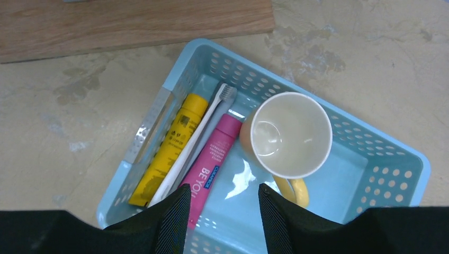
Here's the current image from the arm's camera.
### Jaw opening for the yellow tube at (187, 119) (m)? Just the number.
0.024

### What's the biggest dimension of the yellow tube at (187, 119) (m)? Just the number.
0.148

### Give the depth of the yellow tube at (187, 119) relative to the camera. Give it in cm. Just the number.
27.6

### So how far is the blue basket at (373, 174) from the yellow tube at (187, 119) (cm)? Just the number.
25.6

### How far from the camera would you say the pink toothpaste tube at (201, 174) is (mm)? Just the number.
280

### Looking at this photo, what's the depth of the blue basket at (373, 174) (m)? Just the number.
0.307

